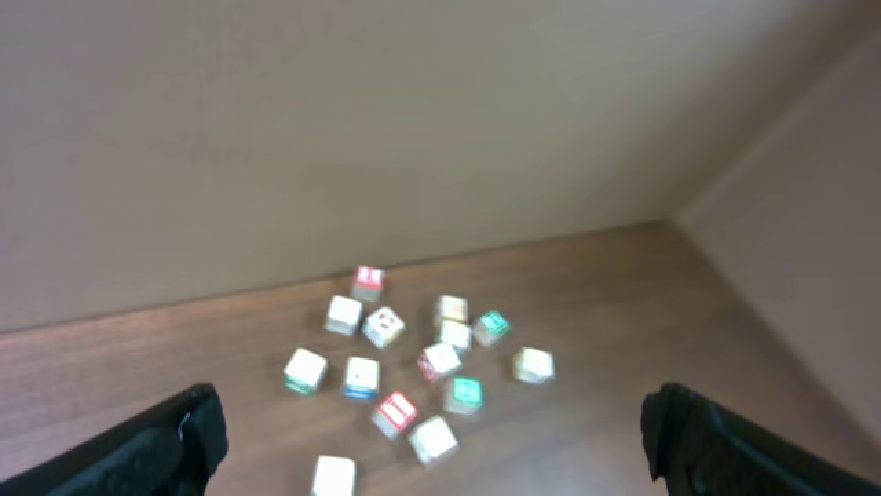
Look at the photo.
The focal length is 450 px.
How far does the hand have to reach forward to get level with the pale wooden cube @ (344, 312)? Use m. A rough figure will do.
Still 0.35 m.
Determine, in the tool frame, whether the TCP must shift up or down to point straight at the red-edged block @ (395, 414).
Move the gripper down.
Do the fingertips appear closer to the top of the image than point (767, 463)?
Yes.
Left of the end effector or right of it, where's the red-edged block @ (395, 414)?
Left, as far as I can tell.
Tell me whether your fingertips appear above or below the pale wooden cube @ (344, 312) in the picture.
In the picture, the fingertips are below the pale wooden cube @ (344, 312).
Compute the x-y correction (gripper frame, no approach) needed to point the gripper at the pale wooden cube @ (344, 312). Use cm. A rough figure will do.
You'd move 11 cm left and 21 cm down.
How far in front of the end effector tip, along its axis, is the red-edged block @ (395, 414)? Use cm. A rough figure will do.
Approx. 26 cm.
